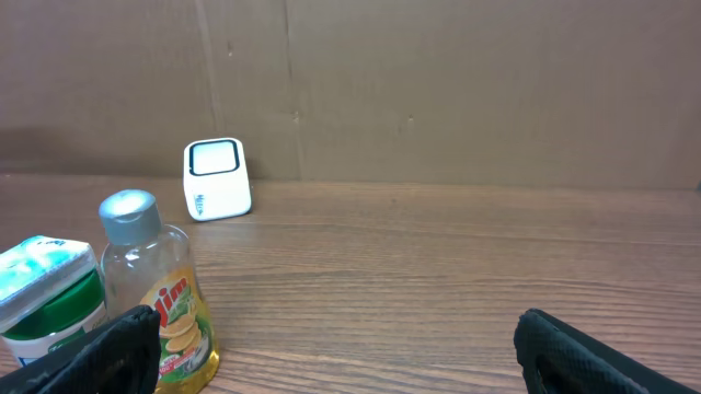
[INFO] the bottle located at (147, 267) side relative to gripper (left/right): left
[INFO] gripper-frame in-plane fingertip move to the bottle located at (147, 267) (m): 0.129 to the left and 0.065 down
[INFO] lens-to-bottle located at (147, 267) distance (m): 0.226
